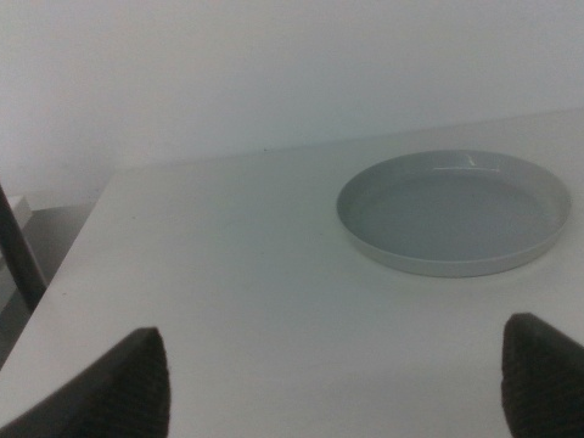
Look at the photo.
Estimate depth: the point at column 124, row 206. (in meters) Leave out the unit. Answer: 0.577
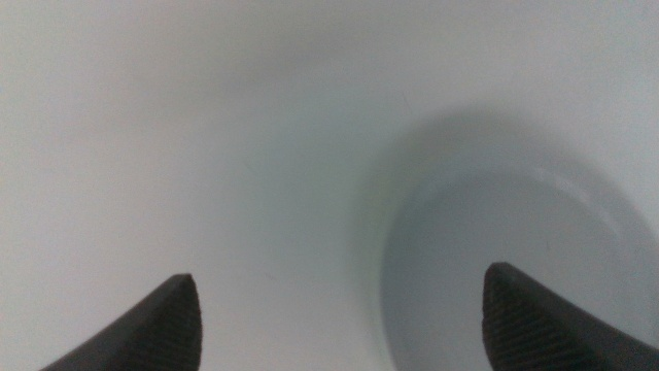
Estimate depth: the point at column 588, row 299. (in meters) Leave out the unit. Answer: 0.308
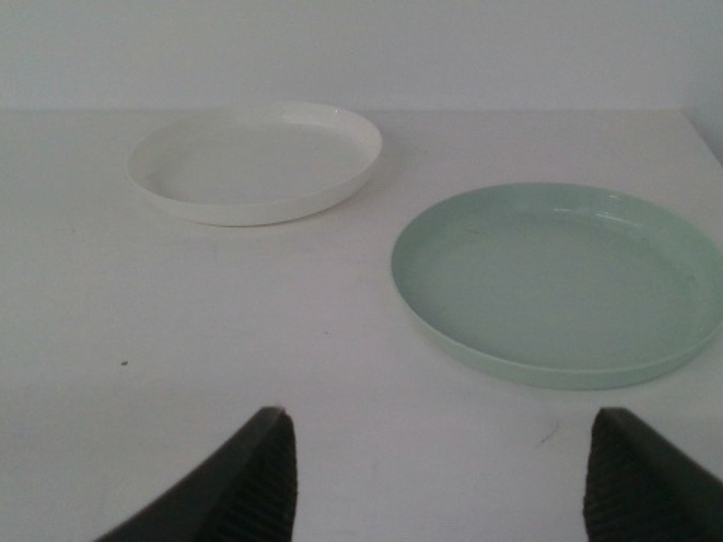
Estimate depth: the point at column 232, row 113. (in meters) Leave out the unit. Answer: 0.596
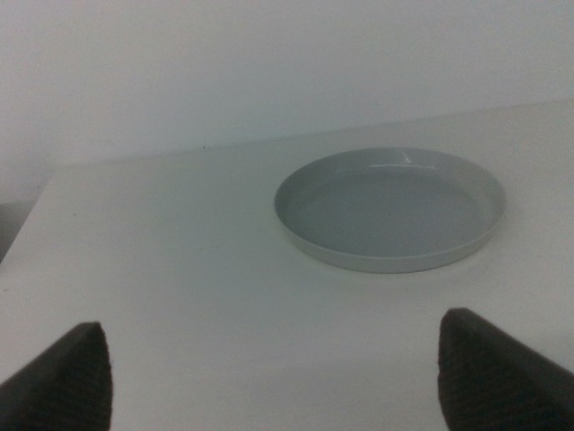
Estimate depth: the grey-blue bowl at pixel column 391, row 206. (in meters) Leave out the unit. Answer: 0.482
